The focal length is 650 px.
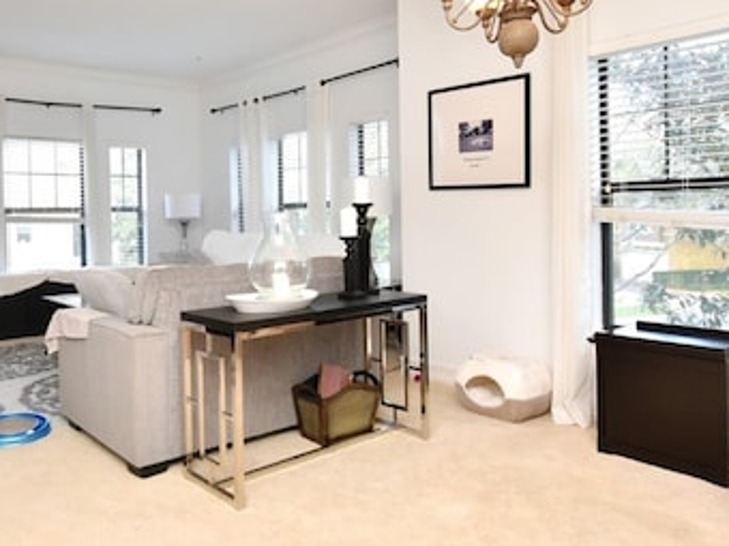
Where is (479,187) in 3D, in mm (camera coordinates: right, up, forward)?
(666, 534, 4190)

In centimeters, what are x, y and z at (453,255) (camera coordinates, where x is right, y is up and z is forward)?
(54, 12, 438)

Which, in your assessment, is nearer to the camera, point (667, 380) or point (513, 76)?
point (667, 380)

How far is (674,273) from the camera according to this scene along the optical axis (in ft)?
12.1

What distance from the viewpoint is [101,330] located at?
2.88 metres

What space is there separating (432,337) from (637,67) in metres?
2.00

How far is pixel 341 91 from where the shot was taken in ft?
18.8

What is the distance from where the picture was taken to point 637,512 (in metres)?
2.66

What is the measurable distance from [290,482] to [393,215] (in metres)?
3.02

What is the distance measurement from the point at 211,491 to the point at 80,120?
498 cm

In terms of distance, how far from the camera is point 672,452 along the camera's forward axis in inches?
121

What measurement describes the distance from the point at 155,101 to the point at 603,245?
5.08m

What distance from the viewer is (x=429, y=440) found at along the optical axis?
3359 millimetres

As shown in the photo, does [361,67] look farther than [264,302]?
Yes

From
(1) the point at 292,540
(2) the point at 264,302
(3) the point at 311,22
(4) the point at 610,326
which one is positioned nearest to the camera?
(1) the point at 292,540

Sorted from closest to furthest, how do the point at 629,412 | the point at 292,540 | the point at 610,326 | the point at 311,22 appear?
the point at 292,540 → the point at 629,412 → the point at 610,326 → the point at 311,22

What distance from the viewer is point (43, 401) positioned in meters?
3.70

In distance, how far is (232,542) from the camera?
2210 mm

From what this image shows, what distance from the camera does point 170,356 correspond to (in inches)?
109

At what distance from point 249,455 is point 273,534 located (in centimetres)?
76

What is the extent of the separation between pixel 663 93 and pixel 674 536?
2.13 meters

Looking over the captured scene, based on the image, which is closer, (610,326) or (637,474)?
(637,474)

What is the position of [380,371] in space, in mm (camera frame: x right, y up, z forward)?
(63, -563, 3847)
